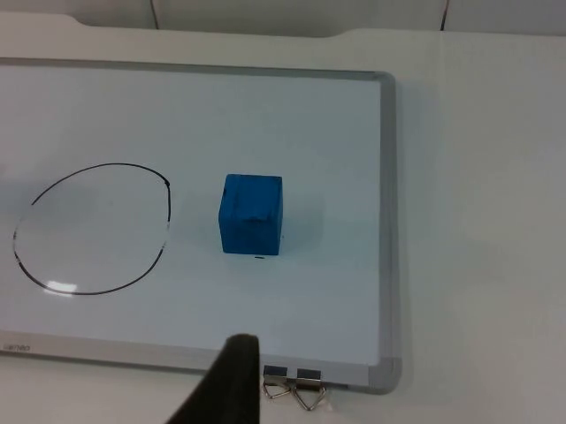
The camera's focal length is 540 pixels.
Prompt: If a pointer moved straight across the picture from left to right, would it pass the blue cube seen at (x=250, y=215) before the black hand-drawn circle?
Response: no

Prompt: Would a person facing the camera need to reach to their right to get the black hand-drawn circle?
Response: yes

